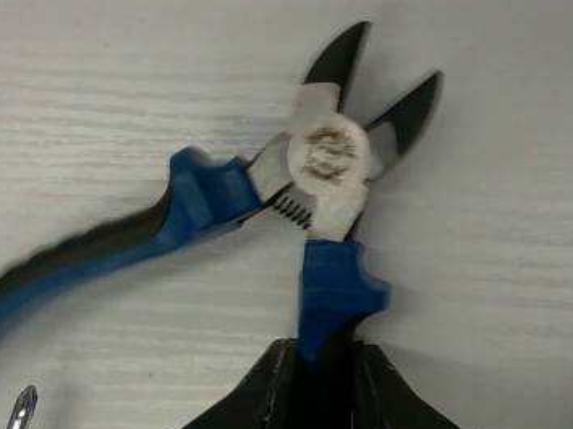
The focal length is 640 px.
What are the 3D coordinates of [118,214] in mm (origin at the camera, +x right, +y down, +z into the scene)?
(-41, 0, 158)

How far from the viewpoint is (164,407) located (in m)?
0.156

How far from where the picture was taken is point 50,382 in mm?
161

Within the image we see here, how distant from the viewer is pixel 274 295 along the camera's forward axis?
152 mm

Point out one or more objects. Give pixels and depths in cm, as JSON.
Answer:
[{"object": "blue-handled pliers", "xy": [327, 156], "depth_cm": 13.2}]

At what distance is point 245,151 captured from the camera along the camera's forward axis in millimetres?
154

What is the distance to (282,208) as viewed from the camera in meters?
0.140

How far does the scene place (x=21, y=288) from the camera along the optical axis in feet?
0.482

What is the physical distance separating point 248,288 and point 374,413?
0.208 ft

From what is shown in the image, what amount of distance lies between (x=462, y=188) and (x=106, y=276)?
0.088 meters

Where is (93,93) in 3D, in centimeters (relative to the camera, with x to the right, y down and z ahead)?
(-4.7, -2.9, 16.0)

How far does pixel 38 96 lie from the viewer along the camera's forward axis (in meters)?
0.162

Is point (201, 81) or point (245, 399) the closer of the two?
point (245, 399)

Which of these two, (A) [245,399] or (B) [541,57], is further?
(B) [541,57]

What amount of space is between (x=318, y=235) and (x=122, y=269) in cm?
4.5

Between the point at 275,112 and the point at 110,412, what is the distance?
0.084m

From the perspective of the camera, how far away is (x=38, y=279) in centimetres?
14.6
